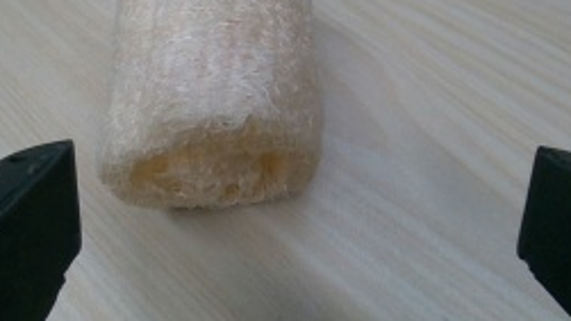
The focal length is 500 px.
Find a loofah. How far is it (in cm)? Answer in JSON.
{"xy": [214, 119], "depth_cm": 11.2}
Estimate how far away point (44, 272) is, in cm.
7.7
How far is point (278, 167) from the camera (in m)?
0.139
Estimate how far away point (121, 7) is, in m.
0.146
